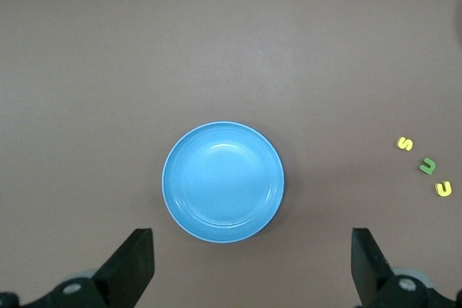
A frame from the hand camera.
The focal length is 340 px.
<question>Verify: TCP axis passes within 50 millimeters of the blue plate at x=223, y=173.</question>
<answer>no</answer>
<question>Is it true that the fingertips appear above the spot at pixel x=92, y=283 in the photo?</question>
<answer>yes</answer>
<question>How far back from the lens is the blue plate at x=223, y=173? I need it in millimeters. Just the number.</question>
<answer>566</answer>
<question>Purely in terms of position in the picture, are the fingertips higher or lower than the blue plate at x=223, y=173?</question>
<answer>lower</answer>
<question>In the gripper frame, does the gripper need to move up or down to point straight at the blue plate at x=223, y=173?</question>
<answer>down</answer>
